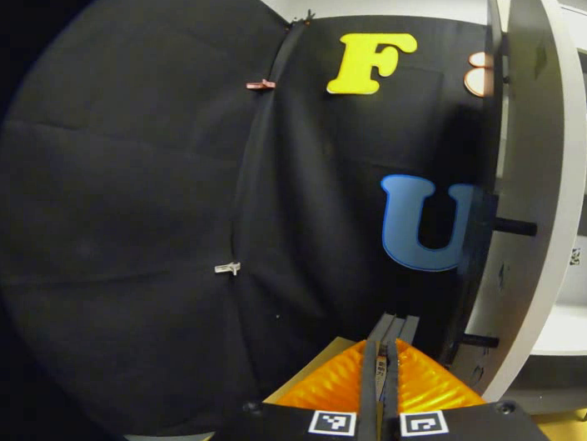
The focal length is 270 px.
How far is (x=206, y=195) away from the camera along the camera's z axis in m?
0.903

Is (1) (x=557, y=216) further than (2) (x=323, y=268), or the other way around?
(2) (x=323, y=268)

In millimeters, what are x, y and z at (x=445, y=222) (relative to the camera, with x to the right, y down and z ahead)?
(404, 6, 640)

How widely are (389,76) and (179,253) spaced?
90.1cm

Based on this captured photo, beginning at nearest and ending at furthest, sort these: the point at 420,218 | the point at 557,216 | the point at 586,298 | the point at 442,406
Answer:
the point at 442,406
the point at 557,216
the point at 586,298
the point at 420,218

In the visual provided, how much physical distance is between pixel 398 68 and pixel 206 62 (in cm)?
65.5

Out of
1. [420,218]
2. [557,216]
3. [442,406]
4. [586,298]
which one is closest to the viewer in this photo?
[442,406]

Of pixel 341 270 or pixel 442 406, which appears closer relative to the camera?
pixel 442 406

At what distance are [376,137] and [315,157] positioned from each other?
188mm

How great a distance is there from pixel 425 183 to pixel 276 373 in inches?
40.24

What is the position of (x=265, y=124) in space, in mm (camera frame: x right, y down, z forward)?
(-112, -344, 831)

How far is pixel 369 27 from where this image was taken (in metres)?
0.657

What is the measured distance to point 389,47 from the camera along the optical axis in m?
0.639

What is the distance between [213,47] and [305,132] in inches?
21.66

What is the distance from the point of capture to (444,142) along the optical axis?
60.2cm

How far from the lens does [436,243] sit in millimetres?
665

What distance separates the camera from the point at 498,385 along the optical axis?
123mm

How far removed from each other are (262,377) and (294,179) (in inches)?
37.61

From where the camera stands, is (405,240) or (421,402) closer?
(421,402)

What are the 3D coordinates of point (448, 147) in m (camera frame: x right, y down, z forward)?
(0.391, -0.222, 0.597)

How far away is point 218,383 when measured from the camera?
92.7 centimetres

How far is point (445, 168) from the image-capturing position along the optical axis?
612 mm

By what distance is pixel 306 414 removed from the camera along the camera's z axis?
6.8 cm
